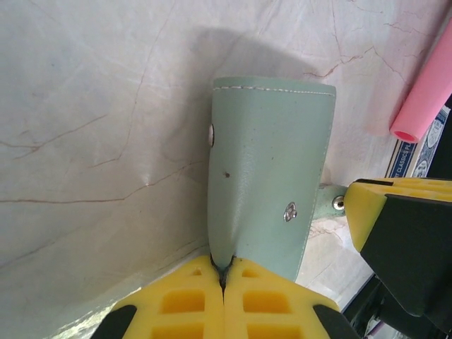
Q1. The blue patterned card box seen at (415,157) right of the gripper? Yes or no?
A1. Yes

Q2. Left or right of the gripper: the pink stick seen at (424,92)?
A2. Right

Q3. Project the fingertip-to-pink stick seen at (424,92) vector onto the approach axis: how long is it? A rough figure will do.
A3. Around 6 in

Q4. What's the along-axis gap between the gripper tips and the blue patterned card box seen at (415,157)? A rough figure will do.
A4. Around 6 in

